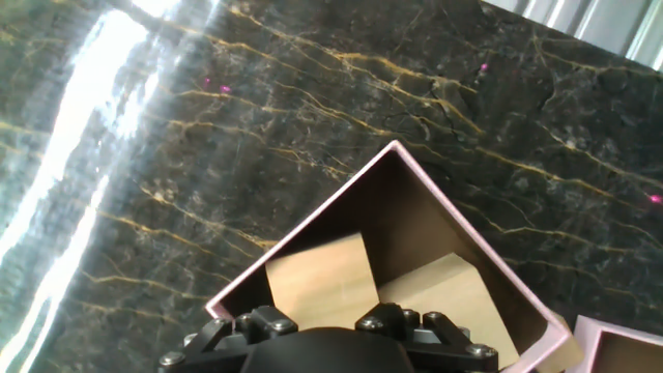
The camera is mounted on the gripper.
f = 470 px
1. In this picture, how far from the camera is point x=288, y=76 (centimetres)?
Roughly 34.0 cm from the viewpoint.
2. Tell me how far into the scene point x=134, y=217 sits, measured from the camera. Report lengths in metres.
About 0.344 m from the camera.
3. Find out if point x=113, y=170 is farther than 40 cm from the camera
no
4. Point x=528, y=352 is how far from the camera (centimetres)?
The camera is 27.4 cm from point x=528, y=352.
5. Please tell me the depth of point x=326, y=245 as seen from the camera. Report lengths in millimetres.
It's roughly 278 mm from the lens.
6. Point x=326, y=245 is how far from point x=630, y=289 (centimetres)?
The distance is about 22.3 cm.
